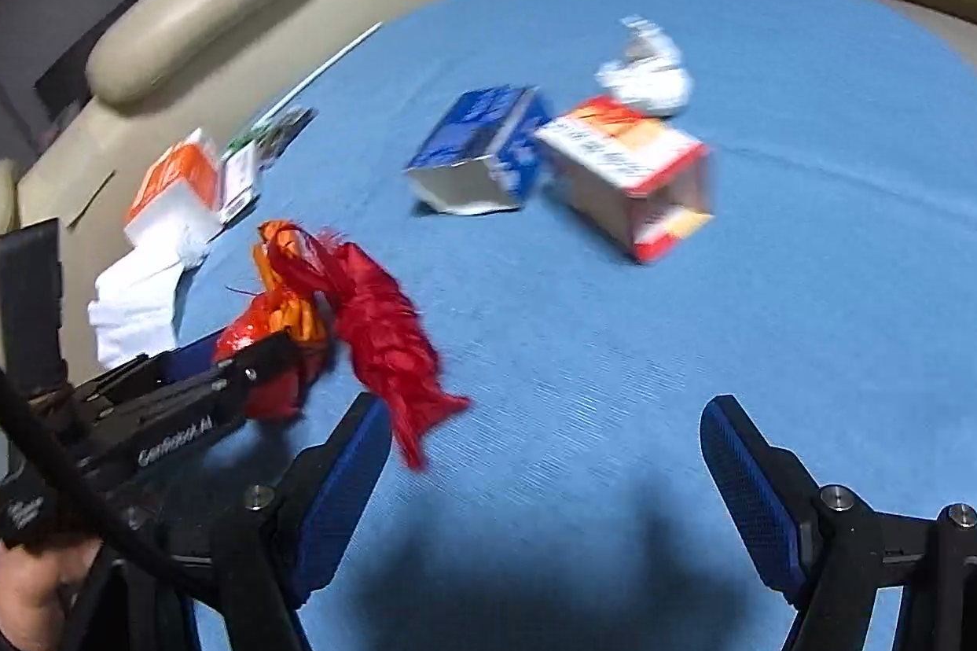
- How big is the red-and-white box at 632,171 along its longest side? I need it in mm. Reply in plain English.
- About 94 mm.
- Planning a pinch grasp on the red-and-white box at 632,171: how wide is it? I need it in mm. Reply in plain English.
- 63 mm
